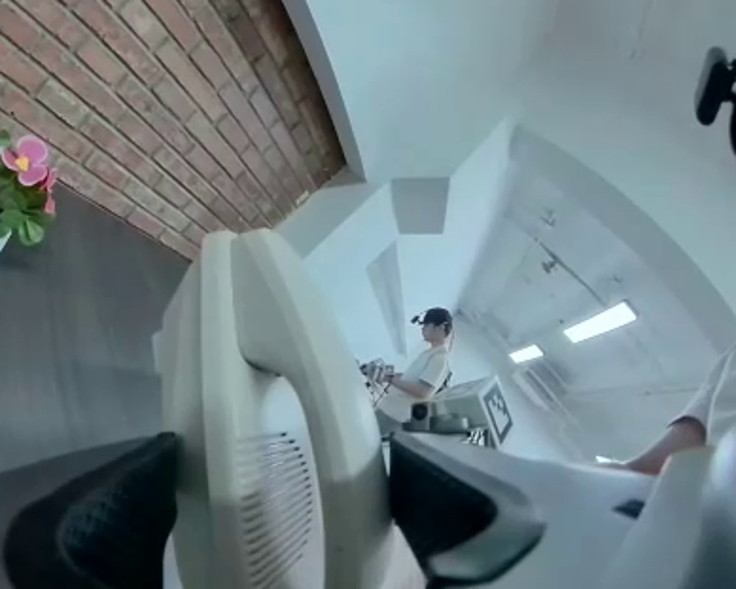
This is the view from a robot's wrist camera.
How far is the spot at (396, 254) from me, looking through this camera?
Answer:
66.6 inches
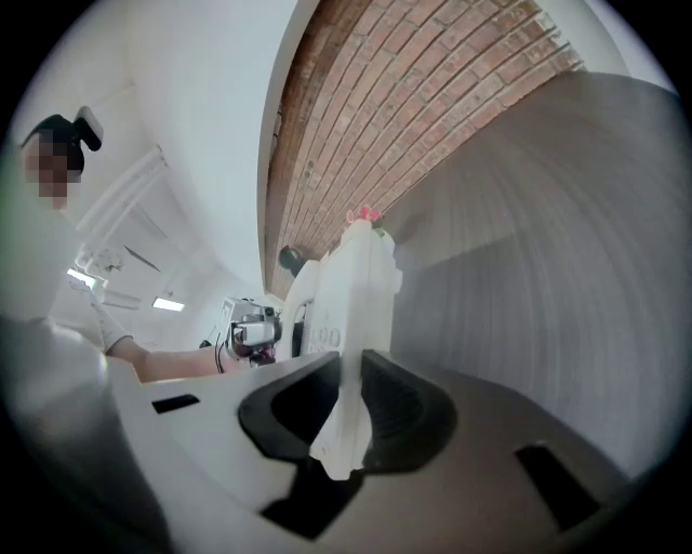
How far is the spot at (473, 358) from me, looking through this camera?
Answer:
5.2 inches
